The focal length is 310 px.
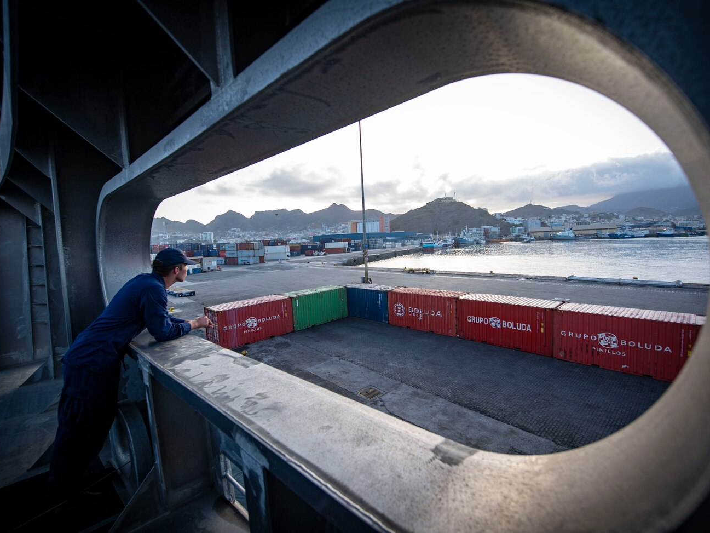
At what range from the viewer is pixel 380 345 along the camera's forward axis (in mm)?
16288

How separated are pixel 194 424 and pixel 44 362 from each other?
12828 millimetres

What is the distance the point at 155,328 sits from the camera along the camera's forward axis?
419 cm

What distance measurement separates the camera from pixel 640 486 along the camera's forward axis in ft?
3.64

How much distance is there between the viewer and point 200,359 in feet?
12.1

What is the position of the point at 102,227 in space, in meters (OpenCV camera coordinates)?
(-5.27, -0.82, 6.45)

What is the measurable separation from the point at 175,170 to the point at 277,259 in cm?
7456

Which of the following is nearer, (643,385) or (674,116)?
(674,116)

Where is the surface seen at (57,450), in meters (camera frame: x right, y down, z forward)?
(-3.59, 2.21, 3.73)

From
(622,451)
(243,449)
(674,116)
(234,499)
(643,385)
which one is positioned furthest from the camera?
(643,385)

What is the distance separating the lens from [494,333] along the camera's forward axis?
15.5 m

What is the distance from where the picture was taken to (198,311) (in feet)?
82.5

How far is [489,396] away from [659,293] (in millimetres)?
24934

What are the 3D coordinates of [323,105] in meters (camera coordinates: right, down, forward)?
(-0.27, -1.38, 2.65)

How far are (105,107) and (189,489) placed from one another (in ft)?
20.4

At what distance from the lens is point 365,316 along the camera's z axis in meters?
21.3

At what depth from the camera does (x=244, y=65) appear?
298cm

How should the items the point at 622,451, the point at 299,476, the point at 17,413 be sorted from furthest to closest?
the point at 17,413 > the point at 299,476 > the point at 622,451

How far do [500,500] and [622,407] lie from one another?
12.2 m

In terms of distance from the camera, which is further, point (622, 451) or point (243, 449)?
point (243, 449)

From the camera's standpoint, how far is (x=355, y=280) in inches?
1483

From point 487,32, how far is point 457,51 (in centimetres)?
26

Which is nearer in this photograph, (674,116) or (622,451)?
(674,116)
